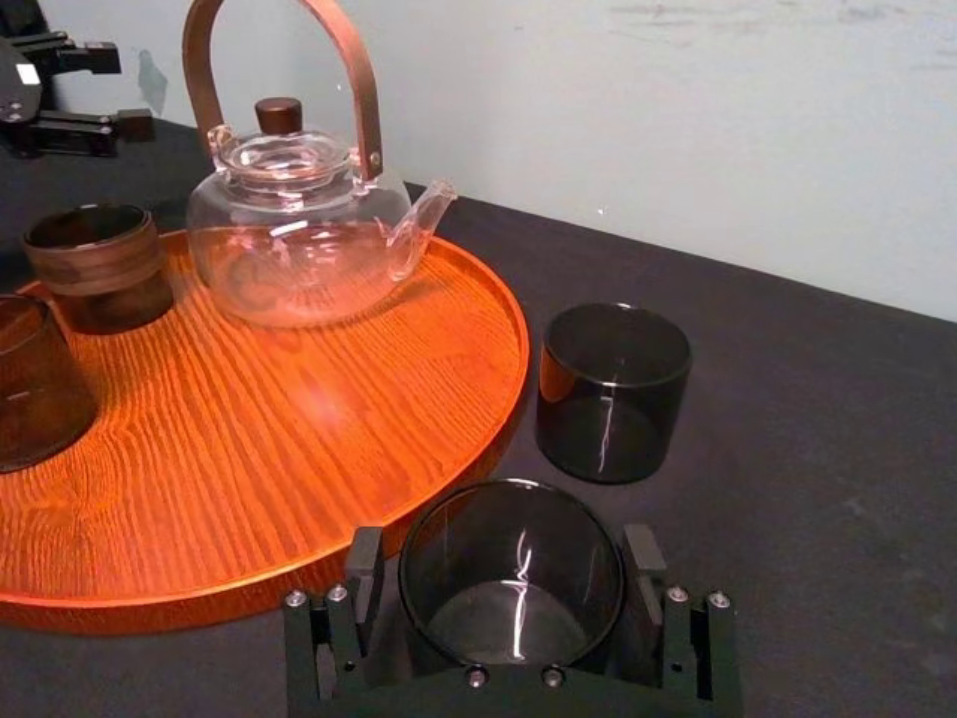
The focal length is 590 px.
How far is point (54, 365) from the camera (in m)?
0.269
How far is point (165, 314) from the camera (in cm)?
37.8
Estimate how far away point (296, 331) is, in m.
0.363
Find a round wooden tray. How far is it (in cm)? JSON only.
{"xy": [244, 445], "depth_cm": 28.3}
